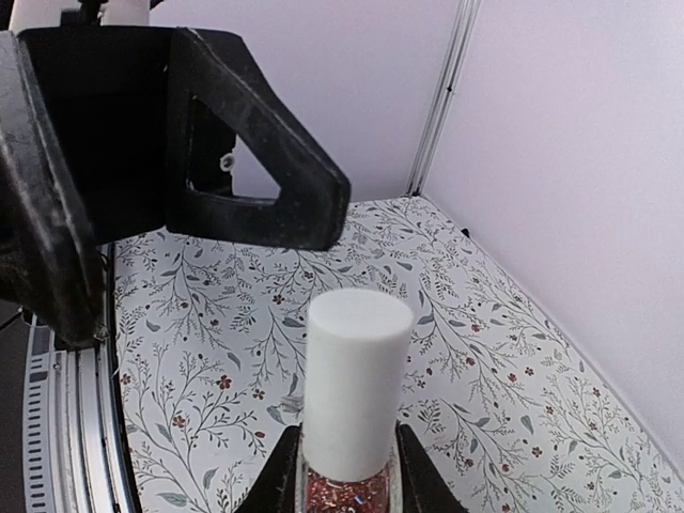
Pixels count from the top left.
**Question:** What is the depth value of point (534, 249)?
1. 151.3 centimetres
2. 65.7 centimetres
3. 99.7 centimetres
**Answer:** 2

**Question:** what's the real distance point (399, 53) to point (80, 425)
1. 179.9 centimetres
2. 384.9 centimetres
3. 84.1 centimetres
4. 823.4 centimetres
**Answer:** 3

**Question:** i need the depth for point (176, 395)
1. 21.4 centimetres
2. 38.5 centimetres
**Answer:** 2

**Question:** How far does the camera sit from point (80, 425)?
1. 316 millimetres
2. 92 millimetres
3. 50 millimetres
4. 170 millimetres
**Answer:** 1

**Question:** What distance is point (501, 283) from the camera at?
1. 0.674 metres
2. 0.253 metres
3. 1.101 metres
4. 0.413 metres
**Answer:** 1

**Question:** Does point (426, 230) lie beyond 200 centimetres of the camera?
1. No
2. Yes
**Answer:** 1

